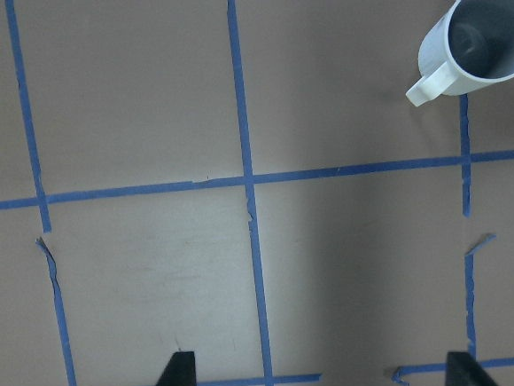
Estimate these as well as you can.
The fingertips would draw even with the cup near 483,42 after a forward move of twelve inches.
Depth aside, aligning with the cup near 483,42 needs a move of eight inches right and eight inches up.
